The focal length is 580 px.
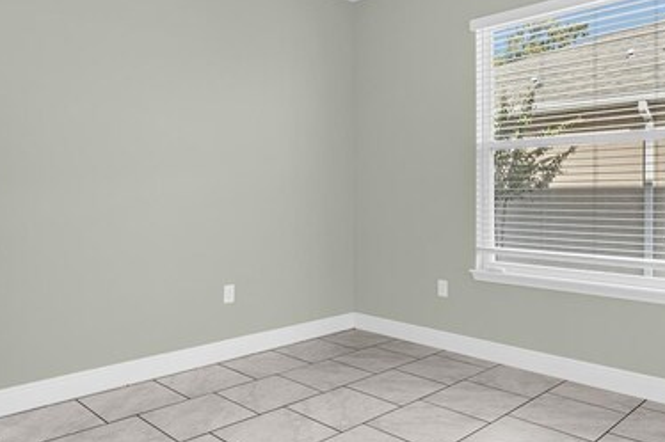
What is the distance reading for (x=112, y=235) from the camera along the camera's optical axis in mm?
3420

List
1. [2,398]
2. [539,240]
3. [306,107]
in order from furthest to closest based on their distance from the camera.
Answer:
[306,107]
[539,240]
[2,398]

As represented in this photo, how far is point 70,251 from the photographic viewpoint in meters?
3.25

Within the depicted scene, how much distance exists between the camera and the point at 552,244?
142 inches

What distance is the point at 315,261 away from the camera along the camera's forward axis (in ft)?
14.9

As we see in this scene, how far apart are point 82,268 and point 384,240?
223 cm

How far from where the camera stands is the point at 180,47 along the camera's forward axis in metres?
3.67

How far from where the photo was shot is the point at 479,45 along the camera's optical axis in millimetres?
3888

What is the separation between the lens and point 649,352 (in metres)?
3.14

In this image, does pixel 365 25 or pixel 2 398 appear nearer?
pixel 2 398

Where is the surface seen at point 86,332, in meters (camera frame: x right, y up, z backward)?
(-1.40, -0.63, -3.34)

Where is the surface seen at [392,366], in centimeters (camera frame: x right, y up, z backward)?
(39, -95, -380)

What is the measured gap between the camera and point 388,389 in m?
3.37

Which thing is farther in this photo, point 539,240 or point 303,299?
point 303,299

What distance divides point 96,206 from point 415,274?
2280 mm

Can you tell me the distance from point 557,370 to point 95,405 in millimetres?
2680

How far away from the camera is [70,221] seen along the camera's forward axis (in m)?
3.24

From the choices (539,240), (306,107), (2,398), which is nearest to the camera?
(2,398)

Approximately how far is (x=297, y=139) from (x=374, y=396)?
2.03 meters

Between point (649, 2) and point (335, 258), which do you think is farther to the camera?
point (335, 258)

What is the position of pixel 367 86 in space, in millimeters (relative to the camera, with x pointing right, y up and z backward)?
(287, 1105, -4667)

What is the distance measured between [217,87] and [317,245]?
145 cm

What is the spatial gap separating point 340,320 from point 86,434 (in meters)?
2.31
